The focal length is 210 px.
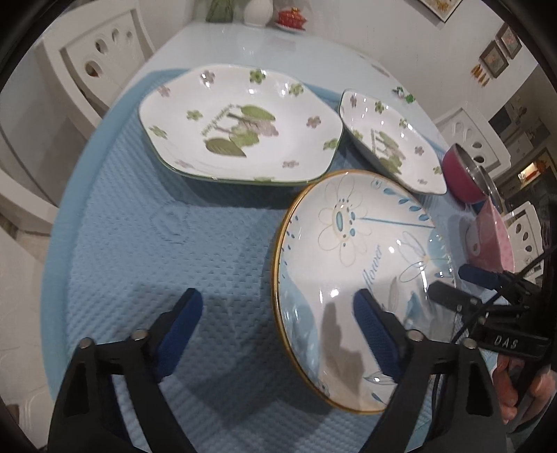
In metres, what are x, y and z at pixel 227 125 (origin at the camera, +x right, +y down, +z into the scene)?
(-0.048, -0.105, 0.188)

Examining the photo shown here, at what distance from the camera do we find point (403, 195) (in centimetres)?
18.8

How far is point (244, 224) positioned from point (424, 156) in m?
0.303

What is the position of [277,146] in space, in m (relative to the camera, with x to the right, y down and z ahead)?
(0.001, -0.082, 0.192)

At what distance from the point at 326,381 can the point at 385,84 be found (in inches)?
28.61

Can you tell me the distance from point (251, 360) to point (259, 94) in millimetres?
263

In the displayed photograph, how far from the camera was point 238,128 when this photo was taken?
190 mm

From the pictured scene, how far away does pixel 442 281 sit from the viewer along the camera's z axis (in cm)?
17.2

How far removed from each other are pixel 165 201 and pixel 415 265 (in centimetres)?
23.5

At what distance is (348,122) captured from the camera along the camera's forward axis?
23.7 centimetres

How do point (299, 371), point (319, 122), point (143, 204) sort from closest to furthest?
point (299, 371)
point (143, 204)
point (319, 122)

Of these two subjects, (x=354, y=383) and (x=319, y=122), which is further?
(x=319, y=122)

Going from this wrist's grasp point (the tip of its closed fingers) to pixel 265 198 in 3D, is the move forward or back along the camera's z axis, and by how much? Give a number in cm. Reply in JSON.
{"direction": "forward", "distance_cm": 4.1}

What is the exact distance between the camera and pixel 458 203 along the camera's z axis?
0.287 meters

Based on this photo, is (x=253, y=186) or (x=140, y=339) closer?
(x=140, y=339)

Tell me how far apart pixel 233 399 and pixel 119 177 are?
0.620ft

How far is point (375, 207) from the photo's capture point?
18.9 cm

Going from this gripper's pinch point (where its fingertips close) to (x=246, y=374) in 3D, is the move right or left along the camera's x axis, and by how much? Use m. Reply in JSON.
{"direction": "left", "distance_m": 0.019}

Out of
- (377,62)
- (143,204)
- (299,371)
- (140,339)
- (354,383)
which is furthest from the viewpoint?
(377,62)

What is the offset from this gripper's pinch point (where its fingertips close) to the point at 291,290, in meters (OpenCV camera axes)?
(0.010, 0.002, 0.002)

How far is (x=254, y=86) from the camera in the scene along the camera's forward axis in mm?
213

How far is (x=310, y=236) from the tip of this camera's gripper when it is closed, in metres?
0.048

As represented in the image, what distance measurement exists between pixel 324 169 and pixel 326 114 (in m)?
0.094

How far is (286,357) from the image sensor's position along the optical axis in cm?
12.7

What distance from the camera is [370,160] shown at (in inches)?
8.34

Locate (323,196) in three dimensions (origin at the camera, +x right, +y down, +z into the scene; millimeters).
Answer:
(36, -28, 161)

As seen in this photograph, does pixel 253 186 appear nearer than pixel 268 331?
No
